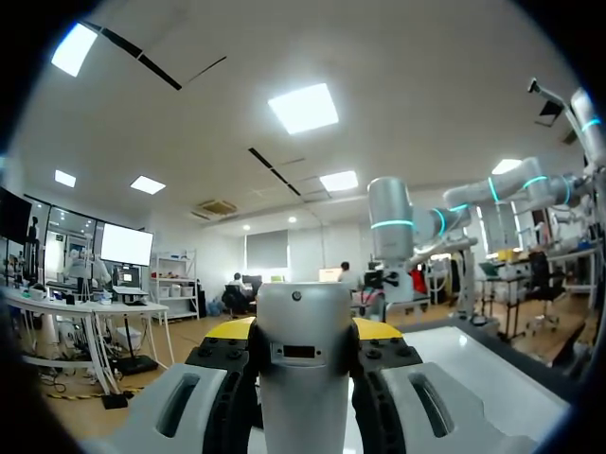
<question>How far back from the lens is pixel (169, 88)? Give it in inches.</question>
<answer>46.0</answer>
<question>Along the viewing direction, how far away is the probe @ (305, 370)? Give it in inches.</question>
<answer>2.9</answer>
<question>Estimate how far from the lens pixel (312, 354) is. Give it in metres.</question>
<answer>0.077</answer>
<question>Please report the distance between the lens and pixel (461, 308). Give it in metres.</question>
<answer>1.712</answer>
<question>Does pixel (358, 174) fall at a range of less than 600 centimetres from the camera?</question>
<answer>yes</answer>
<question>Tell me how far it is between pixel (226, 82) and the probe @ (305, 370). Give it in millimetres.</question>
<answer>2059</answer>
